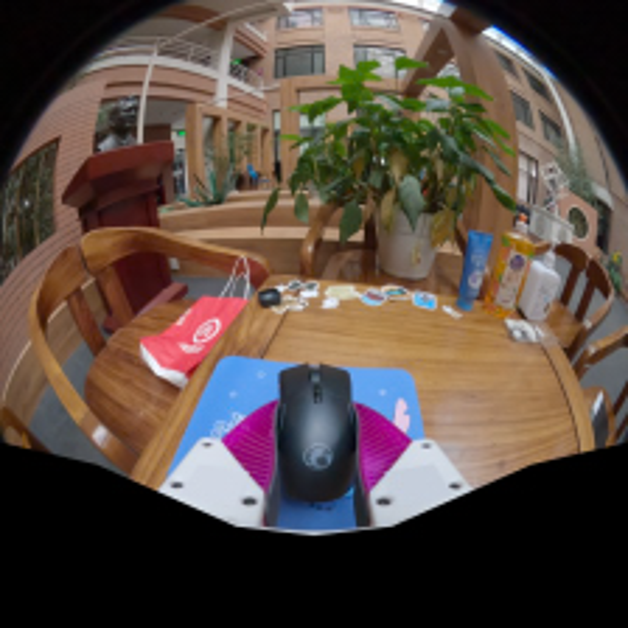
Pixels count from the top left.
Query: Tell me the distance from the viewpoint to pixel (236, 290).
Result: 0.720 m
Query: I want the one farther from the camera, pixel (138, 306) or pixel (245, 253).
Result: pixel (138, 306)
Query: Determine the additional camera distance of pixel (270, 239) over pixel (281, 349).
Result: 1.130 m
Query: distance camera pixel (127, 178)
Result: 0.824 m
Query: Is pixel (267, 315) at less than 0.97 m from the camera? Return a boolean.
Result: true
